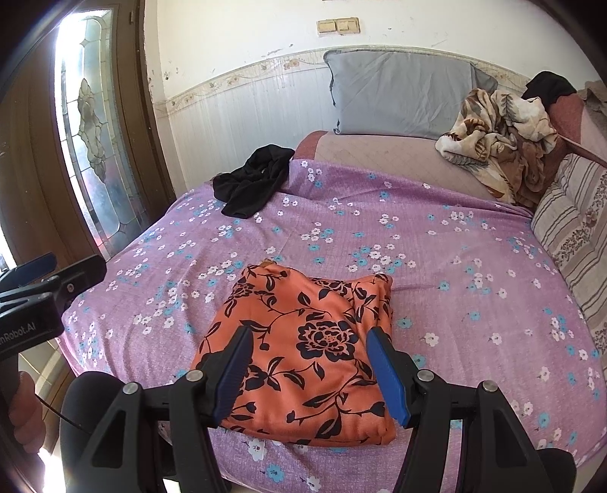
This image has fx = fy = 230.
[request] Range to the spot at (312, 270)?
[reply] 455 millimeters.
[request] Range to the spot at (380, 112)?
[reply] 654 millimeters.
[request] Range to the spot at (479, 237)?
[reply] 477 millimeters.
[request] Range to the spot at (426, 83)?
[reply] 546 millimeters.
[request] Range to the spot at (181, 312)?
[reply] 370 millimeters.
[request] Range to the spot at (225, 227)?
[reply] 649 millimeters.
